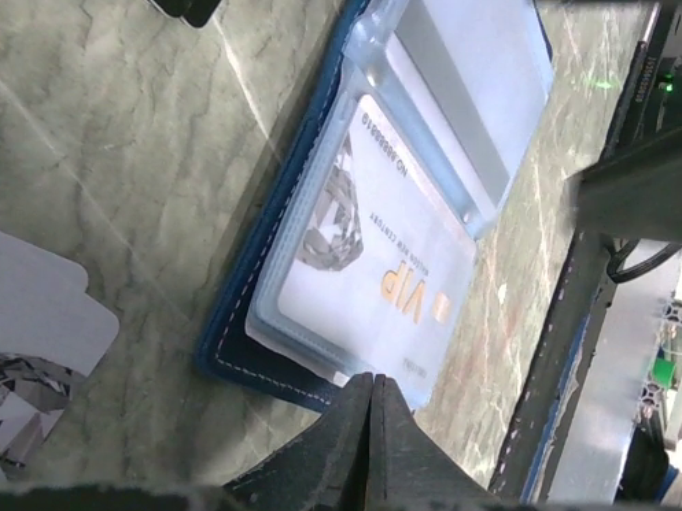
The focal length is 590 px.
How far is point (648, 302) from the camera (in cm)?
63.9
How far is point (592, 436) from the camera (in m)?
0.519
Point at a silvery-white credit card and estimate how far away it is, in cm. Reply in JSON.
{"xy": [361, 302], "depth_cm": 15.1}
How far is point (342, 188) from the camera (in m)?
0.134
